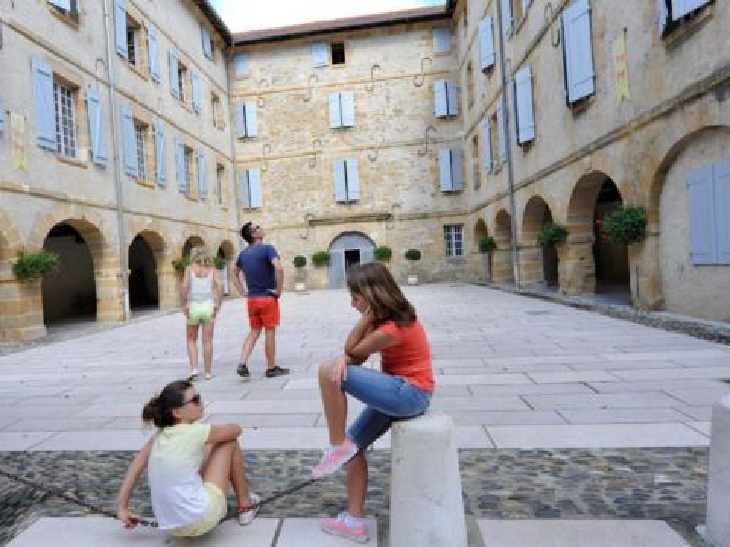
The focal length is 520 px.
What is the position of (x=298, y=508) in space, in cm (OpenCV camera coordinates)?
(-33, 115, 252)

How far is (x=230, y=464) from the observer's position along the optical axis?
223 centimetres

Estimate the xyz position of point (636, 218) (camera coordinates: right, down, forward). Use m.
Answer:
(4.30, -0.89, 8.66)

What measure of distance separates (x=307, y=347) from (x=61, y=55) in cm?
839

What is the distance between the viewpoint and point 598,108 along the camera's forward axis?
998 cm

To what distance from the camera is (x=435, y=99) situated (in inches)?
831

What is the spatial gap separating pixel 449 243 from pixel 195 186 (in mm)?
10337

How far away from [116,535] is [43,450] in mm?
1577

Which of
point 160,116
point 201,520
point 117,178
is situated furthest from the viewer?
point 160,116

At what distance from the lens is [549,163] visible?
12286mm

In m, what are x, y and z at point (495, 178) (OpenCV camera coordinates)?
(4.14, -3.07, 17.11)

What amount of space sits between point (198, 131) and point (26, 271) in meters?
10.2

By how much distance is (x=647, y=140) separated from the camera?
8.48 meters

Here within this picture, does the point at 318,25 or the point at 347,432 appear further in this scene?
the point at 318,25

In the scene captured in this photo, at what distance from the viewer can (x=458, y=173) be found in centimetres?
2112

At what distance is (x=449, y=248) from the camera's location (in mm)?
21501

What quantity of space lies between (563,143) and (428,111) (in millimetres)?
10672

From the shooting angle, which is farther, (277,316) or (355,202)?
(355,202)

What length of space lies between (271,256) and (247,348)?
1.02m

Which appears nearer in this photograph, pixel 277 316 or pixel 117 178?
pixel 277 316

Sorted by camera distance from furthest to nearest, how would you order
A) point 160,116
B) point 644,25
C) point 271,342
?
1. point 160,116
2. point 644,25
3. point 271,342

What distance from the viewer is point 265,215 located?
2144cm

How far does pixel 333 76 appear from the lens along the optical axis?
70.4 feet
